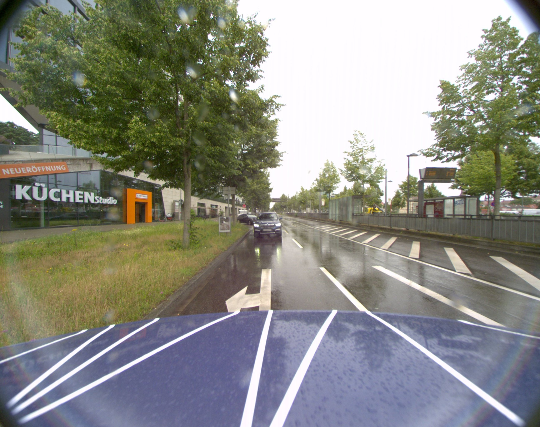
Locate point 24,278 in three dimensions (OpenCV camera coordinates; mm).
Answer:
(-5334, 1367, 4104)

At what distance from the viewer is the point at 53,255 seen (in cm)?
595

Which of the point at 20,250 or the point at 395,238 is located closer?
the point at 20,250

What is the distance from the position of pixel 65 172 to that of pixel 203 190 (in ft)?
34.7

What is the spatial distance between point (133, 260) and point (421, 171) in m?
13.8

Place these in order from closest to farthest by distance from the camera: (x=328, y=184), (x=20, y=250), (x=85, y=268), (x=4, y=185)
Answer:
(x=85, y=268) → (x=20, y=250) → (x=4, y=185) → (x=328, y=184)

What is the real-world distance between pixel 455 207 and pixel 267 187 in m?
26.0

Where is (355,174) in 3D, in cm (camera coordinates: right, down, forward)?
(733, -355, 1654)

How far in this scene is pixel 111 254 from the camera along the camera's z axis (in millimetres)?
6669

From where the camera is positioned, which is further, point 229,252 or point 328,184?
point 328,184

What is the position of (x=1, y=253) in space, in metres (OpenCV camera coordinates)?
(-8.40, 1.16, 5.92)

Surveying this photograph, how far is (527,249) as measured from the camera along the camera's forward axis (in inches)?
241

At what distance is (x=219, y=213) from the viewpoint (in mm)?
60500

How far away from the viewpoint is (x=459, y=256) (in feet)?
26.0

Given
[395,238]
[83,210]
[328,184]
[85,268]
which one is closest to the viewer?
[85,268]

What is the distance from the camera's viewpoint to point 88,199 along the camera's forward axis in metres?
16.9

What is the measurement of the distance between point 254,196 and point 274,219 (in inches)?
810

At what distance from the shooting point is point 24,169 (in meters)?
12.7

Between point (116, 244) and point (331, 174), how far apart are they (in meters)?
24.7

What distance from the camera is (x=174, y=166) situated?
21.4ft

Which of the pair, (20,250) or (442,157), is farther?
(442,157)

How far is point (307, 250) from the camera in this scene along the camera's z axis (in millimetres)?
8160

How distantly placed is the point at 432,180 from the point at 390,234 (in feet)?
12.0
